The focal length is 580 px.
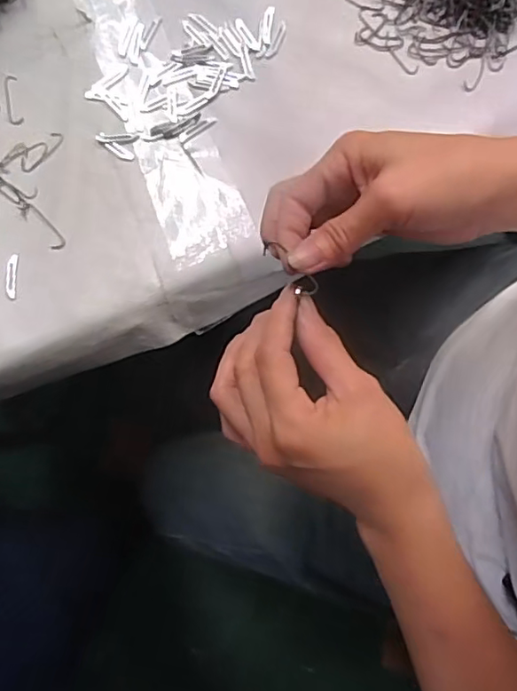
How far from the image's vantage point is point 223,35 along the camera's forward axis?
1.525ft

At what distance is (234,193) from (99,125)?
12.5 cm

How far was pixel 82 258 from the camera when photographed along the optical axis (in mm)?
433

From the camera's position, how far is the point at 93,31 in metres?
0.463

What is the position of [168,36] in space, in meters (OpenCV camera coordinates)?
(-0.076, -0.259, 0.465)

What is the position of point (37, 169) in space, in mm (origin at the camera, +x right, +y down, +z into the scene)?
(-177, -142, 446)

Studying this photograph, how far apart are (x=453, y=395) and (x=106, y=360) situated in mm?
264

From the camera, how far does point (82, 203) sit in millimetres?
442

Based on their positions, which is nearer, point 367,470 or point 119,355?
point 367,470

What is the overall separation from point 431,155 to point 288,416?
13.8 cm

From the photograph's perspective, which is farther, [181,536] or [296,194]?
[181,536]

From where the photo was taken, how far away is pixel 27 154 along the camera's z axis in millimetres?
447

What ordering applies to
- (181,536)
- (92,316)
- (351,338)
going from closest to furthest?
(92,316)
(351,338)
(181,536)

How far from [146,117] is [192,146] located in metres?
0.046

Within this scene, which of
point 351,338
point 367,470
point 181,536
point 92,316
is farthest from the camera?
point 181,536

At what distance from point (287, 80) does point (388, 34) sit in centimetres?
9.3

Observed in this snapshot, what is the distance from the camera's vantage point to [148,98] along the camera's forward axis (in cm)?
45.6

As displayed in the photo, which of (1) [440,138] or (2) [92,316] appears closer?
(1) [440,138]

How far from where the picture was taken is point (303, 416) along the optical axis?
27.2 cm

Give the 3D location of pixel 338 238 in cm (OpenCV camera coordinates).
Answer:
(3.8, -5.2, 27.7)

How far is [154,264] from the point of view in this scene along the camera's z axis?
17.19 inches

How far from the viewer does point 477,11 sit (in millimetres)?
461

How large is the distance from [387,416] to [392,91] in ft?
0.996
